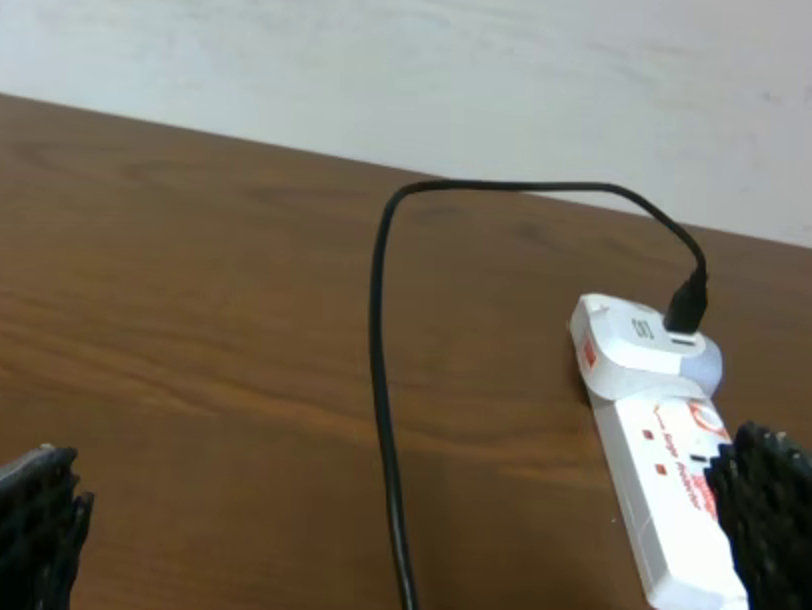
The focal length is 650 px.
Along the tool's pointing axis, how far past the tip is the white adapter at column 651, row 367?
Approx. 20.8 cm.
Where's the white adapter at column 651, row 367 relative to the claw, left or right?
It's right for the white adapter at column 651, row 367.
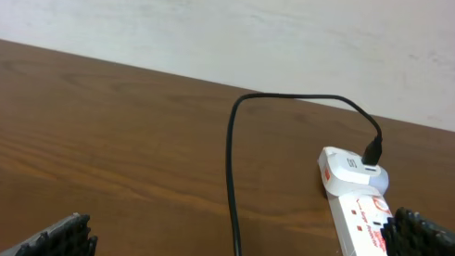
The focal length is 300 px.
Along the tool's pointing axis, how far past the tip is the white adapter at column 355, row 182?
Approx. 20.8 cm.
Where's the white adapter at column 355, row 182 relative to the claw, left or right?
It's right for the white adapter at column 355, row 182.
